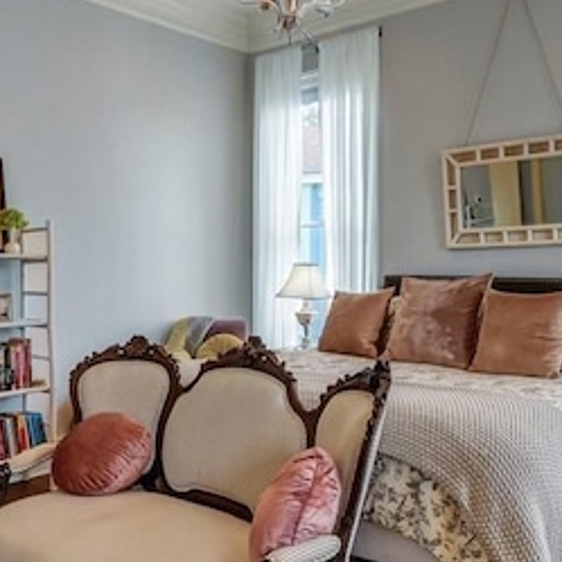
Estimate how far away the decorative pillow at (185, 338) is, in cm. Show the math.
Edges: (199, 315), (173, 354)
Real size ≈ 33.7 cm
Size in pixels = √((199 - 173)² + (354 - 315)²) = 47 px
Focal length ≈ 680 px
Distance = focal length × real size / size in pixels = 680 × 33.7 / 47 = 487.6 cm
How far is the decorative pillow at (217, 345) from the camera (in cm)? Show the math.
Edges: (195, 357), (239, 336)
Real size ≈ 31.5 cm
Size in pixels = √((239 - 195)² + (357 - 336)²) = 49 px
Distance = focal length × real size / size in pixels = 680 × 31.5 / 49 = 437.1 cm
